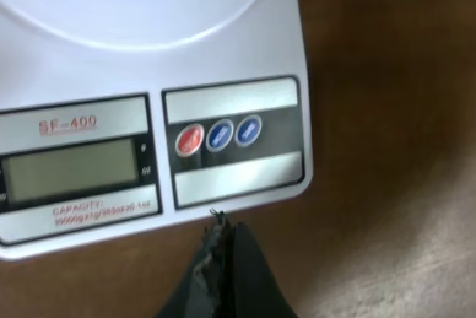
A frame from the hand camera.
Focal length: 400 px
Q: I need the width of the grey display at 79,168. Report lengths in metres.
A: About 0.018 m.
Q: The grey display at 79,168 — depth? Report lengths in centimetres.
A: It's 16.8 cm away.
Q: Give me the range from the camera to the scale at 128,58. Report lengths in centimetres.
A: I'd say 17.1 cm.
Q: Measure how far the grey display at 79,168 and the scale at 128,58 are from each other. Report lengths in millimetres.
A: It's about 51 mm.
